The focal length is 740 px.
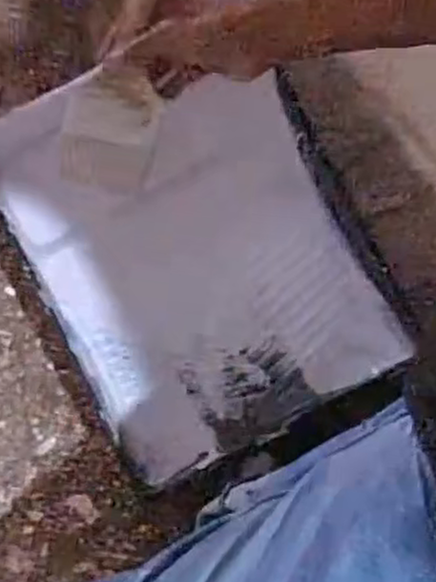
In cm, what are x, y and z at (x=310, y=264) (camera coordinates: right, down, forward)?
(8.4, -2.3, 68.1)

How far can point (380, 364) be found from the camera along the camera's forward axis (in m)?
0.648

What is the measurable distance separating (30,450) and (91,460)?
60 mm

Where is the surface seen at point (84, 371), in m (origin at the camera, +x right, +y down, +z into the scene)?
(-0.121, 0.073, 0.665)

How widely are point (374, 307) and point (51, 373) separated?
300mm

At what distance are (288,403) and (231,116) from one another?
10.27 inches

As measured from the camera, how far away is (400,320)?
2.172ft

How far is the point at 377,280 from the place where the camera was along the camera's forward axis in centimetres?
67.7

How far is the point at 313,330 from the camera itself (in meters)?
0.665

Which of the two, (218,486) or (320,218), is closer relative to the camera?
(218,486)

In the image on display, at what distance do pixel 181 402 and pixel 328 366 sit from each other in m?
0.134

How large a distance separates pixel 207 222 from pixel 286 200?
75mm

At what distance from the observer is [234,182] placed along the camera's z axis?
68.6 cm

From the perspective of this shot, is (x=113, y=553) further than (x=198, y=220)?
No

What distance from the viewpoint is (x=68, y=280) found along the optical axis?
2.202ft

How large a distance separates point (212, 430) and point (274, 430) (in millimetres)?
54

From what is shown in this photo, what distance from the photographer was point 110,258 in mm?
674

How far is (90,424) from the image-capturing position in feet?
2.138

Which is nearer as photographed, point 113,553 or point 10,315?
point 113,553

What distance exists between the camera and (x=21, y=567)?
2.038ft

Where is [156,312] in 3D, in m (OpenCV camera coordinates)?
(-0.056, 0.020, 0.673)
